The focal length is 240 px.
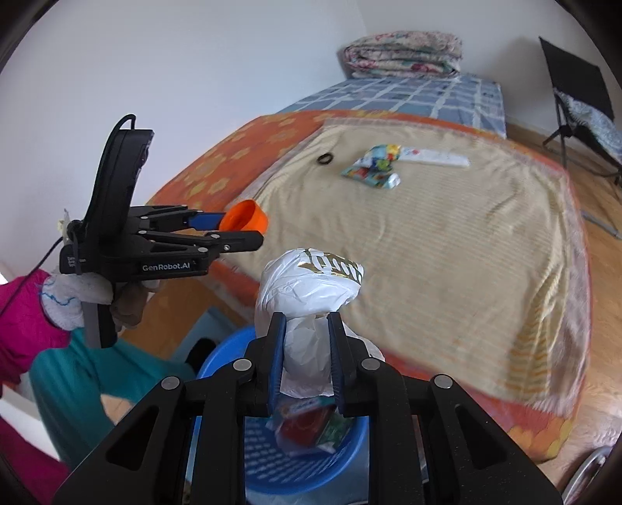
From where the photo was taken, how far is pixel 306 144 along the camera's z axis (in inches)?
21.52

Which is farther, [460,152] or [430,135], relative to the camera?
[430,135]

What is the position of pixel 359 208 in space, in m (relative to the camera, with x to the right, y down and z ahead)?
(0.079, -0.074, 0.348)

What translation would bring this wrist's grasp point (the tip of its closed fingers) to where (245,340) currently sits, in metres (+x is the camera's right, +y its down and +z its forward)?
(-0.095, 0.092, 0.218)

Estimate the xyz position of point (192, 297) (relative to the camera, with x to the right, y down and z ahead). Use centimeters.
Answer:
(-41.4, 14.5, 79.1)

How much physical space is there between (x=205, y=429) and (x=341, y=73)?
172.9 cm

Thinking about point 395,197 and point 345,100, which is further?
point 345,100

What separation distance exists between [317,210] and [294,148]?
0.276m

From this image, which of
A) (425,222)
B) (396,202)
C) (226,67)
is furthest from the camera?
(226,67)

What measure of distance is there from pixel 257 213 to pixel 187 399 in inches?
6.96

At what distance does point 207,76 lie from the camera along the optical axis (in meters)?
0.705

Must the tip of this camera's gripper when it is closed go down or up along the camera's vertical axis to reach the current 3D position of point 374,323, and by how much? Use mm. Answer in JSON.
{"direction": "down", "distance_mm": 34}

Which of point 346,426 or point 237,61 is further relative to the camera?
point 237,61

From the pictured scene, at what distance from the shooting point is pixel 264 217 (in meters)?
0.222

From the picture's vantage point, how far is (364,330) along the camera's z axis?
0.787 feet

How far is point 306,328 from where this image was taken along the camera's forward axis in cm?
11.0

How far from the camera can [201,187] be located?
2.016 ft

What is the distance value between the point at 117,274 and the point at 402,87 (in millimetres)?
1285

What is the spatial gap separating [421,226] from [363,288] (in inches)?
4.79

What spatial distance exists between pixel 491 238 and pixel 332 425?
41.4cm

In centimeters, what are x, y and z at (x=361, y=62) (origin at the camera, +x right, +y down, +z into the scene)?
(34.6, -122.2, 109.3)

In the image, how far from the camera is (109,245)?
0.121 meters

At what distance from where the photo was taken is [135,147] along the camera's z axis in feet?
0.362

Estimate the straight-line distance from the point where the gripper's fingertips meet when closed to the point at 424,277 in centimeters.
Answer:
18.3

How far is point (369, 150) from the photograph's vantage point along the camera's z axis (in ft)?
1.362

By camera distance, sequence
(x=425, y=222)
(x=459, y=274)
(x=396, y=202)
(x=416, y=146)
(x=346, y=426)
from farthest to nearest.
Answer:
(x=416, y=146), (x=346, y=426), (x=396, y=202), (x=425, y=222), (x=459, y=274)

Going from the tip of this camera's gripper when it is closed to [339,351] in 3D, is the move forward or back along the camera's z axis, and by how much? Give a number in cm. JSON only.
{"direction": "back", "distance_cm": 4.2}
